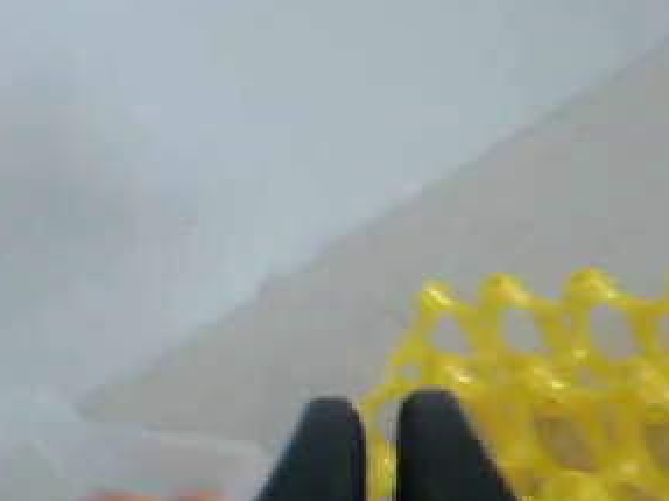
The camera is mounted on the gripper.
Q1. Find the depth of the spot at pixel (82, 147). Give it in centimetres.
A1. ~70.4 cm

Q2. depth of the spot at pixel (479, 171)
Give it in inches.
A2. ~27.4 in

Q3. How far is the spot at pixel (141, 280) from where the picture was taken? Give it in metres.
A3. ~0.748 m

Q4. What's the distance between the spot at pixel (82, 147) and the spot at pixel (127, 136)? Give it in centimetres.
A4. ~2.8 cm

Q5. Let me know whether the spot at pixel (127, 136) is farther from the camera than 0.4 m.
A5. Yes

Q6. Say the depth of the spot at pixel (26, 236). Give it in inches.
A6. ~28.9 in

